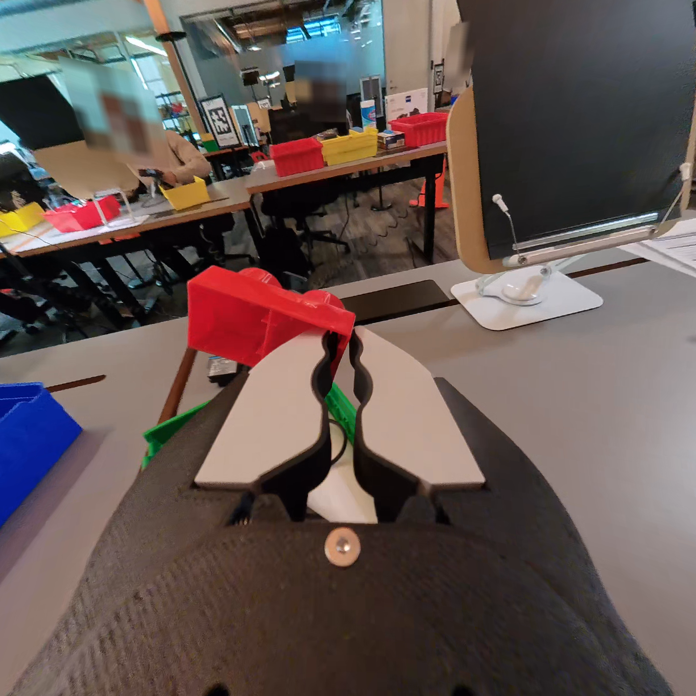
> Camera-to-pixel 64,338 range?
2.143 m.
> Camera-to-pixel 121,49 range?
4.859 m.
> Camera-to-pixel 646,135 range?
0.389 m.
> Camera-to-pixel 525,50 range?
0.362 m.
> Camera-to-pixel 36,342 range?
2.201 m.
